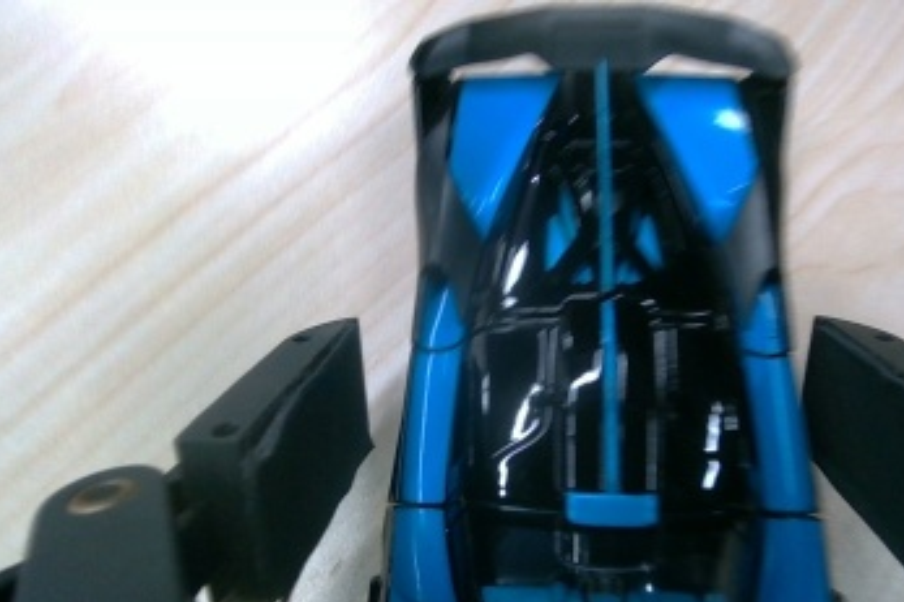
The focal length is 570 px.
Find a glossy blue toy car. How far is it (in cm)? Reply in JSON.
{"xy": [605, 488], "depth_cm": 7.3}
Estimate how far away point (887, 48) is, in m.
0.145
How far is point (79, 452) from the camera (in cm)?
11.1
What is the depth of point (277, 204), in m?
0.131
